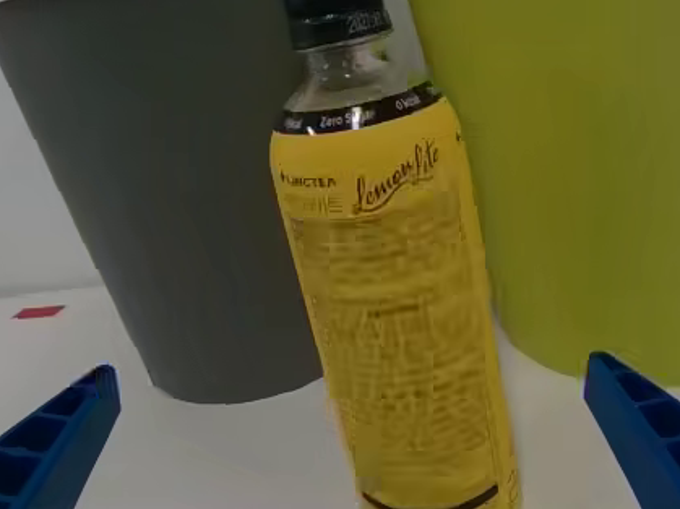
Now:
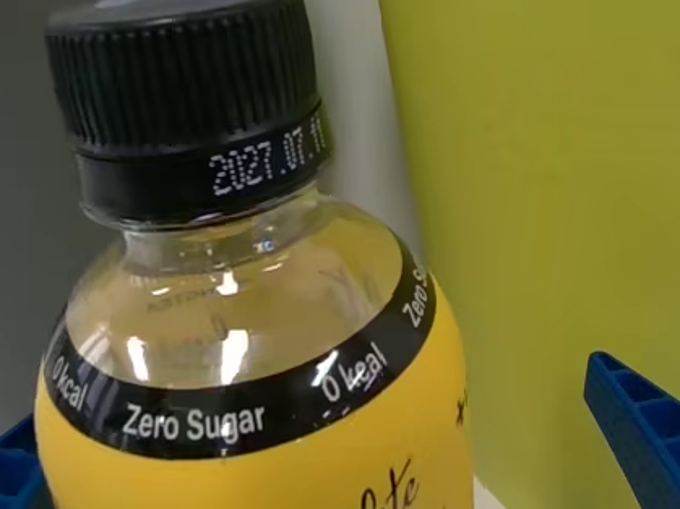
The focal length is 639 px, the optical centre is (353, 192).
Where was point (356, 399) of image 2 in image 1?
[408, 110]
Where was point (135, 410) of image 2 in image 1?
[323, 118]
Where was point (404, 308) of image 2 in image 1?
[426, 88]
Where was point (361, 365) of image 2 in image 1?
[409, 99]
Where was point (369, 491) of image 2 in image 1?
[417, 145]
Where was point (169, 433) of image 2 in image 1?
[338, 122]
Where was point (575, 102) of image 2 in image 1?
[518, 34]
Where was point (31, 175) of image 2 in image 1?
[215, 121]
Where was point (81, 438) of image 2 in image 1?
[301, 135]
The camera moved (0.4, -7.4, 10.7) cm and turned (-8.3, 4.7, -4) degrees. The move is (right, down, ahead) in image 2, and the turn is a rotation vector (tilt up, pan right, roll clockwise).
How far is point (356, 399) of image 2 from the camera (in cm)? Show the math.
In image 1: (408, 110)
Lens distortion: small
With the camera's turn undone = (408, 110) rotated by (8.3, -4.7, 4) degrees = (365, 16)
Parallax in y = 16 - 399 = -383 px
Pixels from centre = 16 - 192 = -176 px
Depth = (focal length × move down - pixels from centre × move ahead) / parallax = (639 × (-7.4) - (-176) × 10.7) / (-383) = (-4728.6 - (-1883.2)) / (-383) = -2845.4 / (-383) = 7.4 cm
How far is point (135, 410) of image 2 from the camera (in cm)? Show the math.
In image 1: (323, 118)
Lens distortion: small
With the camera's turn undone = (323, 118) rotated by (8.3, -4.7, 4) degrees = (277, 17)
Parallax in y = 17 - 410 = -393 px
Pixels from centre = 17 - 192 = -175 px
Depth = (focal length × move down - pixels from centre × move ahead) / parallax = (639 × (-7.4) - (-175) × 10.7) / (-393) = (-4728.6 - (-1872.5)) / (-393) = -2856.1 / (-393) = 7.3 cm
